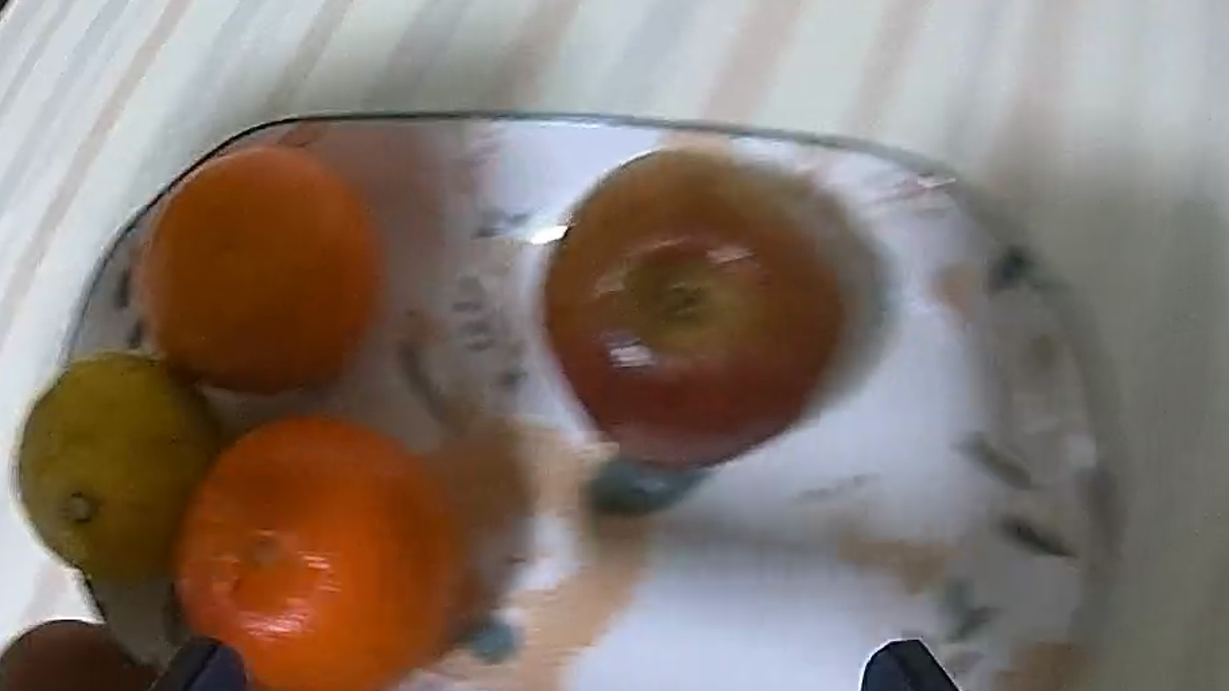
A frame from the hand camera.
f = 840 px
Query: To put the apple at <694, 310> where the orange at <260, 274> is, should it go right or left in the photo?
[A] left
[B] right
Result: A
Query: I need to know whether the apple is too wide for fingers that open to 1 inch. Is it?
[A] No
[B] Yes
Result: B
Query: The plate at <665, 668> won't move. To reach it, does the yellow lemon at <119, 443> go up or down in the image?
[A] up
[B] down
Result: B
